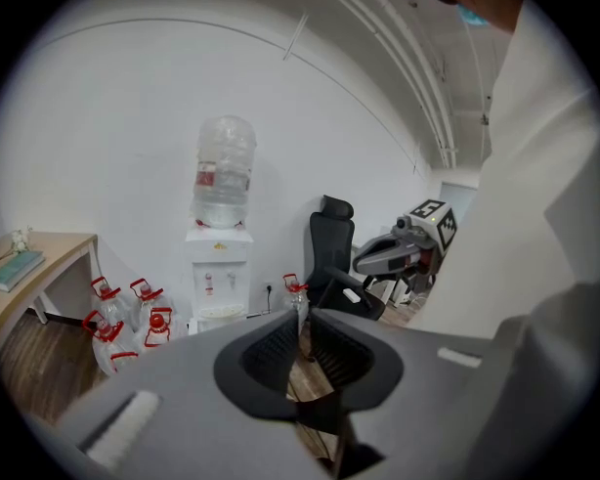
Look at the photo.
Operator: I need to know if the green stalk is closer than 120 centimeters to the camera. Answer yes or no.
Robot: The camera can't see the green stalk from here.
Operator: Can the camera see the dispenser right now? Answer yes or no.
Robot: Yes
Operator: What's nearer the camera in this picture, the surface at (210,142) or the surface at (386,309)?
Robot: The surface at (210,142)
